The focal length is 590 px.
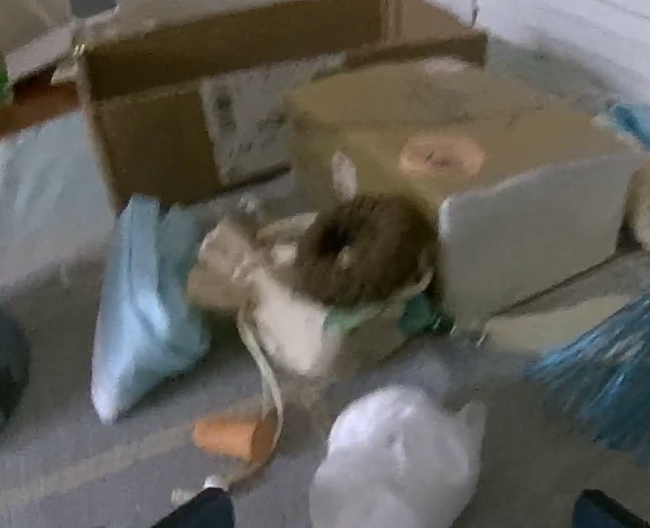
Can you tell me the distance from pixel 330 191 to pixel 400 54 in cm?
9.7

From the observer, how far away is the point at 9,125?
655 millimetres

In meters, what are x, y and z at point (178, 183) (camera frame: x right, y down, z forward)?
(-0.077, -0.043, 0.305)

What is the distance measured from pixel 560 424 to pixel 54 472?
17.8 cm

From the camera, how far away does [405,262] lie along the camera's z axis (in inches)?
7.18

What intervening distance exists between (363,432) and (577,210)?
4.89 inches

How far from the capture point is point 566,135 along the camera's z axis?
216 millimetres

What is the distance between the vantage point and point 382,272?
17.9cm

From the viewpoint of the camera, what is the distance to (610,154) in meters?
0.206

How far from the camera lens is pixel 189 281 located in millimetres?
213

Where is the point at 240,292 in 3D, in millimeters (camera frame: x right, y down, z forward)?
(-30, 10, 211)

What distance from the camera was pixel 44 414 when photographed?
0.211 meters

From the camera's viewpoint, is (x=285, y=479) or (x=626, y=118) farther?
(x=626, y=118)

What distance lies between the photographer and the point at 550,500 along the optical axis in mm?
157

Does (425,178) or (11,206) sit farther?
(11,206)

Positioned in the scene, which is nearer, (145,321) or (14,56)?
(145,321)

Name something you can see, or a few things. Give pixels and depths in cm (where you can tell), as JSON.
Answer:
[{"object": "orange cone", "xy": [234, 435], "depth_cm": 17.9}, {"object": "brown fuzzy ring", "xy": [365, 252]}, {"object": "blue packet", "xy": [143, 308], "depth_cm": 19.5}, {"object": "crumpled white plastic bag", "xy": [393, 487], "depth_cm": 13.7}]

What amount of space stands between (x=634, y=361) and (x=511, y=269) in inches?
2.33
